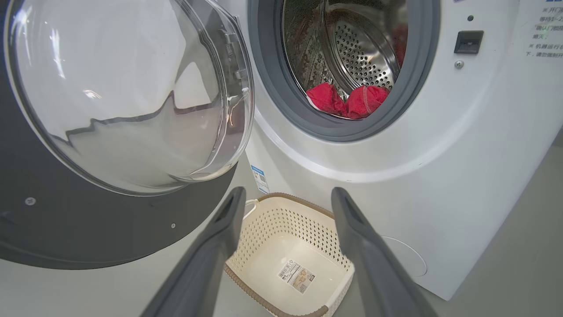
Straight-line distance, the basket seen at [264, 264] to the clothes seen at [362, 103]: 17.0 in.
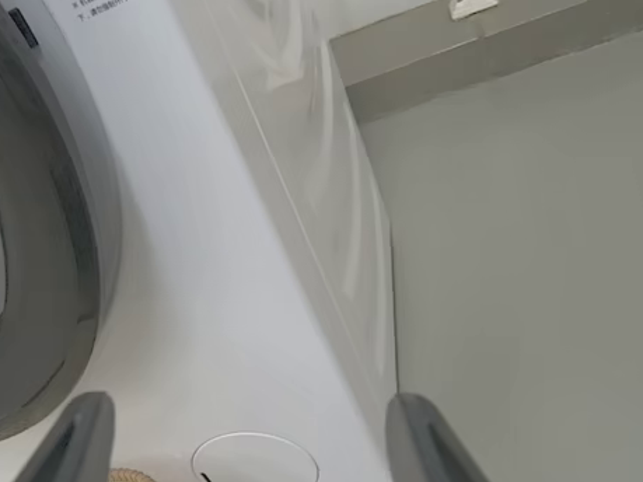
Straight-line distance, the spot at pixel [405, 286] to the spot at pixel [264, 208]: 15.9 in.
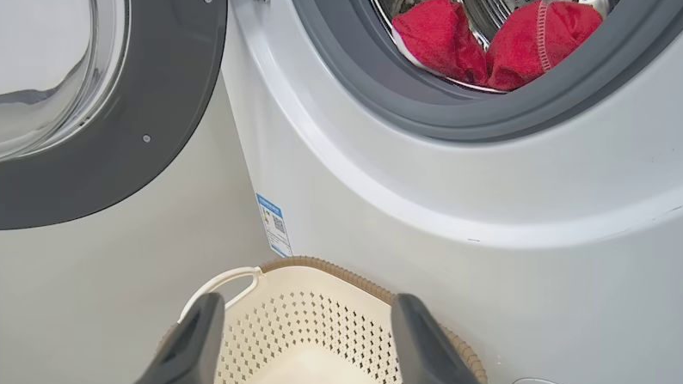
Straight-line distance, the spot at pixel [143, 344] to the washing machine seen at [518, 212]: 19.9 in.
